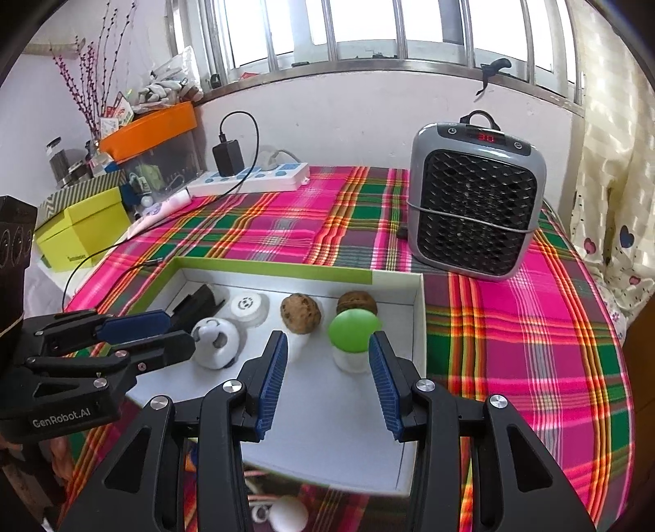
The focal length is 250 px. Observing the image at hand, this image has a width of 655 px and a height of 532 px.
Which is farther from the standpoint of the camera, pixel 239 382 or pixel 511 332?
pixel 511 332

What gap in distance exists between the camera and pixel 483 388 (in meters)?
0.135

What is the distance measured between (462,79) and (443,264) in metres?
0.409

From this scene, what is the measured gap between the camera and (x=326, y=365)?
16.9 cm

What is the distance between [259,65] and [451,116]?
50.6 centimetres

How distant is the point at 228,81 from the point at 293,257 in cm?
53.9

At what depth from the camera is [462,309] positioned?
0.186 metres

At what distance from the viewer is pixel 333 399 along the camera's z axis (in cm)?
14.9

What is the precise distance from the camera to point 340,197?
36.1 cm

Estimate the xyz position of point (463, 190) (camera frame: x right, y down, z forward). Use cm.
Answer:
(10.5, -6.3, 16.3)

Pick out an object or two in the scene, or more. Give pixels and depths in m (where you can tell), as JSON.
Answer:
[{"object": "yellow box", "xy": [82, 229]}, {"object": "white cap", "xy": [248, 307], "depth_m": 0.192}, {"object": "green-capped bottle", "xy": [354, 332], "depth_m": 0.151}]

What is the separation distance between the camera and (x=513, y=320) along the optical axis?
17.0 cm

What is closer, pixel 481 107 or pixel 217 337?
pixel 217 337

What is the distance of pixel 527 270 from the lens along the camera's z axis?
8.23 inches

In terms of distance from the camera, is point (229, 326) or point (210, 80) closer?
point (229, 326)

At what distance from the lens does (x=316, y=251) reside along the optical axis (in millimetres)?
267

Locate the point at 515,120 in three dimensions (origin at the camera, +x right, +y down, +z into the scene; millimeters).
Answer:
(380, -307, 325)

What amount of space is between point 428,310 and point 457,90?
44.2cm
